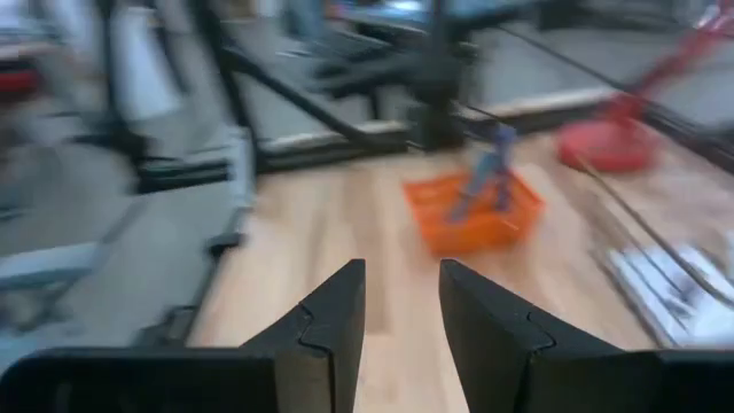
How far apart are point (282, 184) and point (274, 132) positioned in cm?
13.7

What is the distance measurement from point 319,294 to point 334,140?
73.3 centimetres

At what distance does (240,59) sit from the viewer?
25.45 inches

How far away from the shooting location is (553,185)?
0.56 metres

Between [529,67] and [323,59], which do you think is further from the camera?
[529,67]

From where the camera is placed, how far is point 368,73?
1031 millimetres

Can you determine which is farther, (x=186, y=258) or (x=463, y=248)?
(x=186, y=258)

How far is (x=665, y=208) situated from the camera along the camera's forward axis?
1.569ft

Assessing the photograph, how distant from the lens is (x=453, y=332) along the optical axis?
0.09 m

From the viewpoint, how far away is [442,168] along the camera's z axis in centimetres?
65.9

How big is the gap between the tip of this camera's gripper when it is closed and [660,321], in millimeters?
351

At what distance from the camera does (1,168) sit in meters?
3.01

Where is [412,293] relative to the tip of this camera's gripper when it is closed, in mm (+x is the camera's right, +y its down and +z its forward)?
(41, 79, 325)

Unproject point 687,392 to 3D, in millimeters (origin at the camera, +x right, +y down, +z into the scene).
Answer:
(31, 18, 36)

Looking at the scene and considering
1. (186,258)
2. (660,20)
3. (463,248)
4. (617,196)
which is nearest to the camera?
(463,248)

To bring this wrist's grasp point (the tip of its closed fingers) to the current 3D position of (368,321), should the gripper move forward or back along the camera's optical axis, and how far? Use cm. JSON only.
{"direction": "forward", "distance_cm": 30.0}

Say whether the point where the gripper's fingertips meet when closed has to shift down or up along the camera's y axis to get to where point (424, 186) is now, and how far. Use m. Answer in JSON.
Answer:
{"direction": "up", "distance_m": 0.051}

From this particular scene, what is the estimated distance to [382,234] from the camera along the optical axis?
534 millimetres

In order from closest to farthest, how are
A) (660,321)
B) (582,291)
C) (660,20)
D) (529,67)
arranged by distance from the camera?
(660,321) → (582,291) → (529,67) → (660,20)

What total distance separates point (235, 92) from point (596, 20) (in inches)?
198.65

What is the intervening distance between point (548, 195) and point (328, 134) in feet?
1.52

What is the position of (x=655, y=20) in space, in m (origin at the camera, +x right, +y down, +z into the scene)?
(3.101, -2.039, 3.985)

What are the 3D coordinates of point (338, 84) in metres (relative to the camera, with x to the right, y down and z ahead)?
(-0.079, -0.336, 1.004)

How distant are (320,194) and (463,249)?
0.943 feet

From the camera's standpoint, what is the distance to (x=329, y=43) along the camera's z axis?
1.26 metres

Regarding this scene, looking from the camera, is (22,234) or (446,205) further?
(22,234)

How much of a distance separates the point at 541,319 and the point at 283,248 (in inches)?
19.82
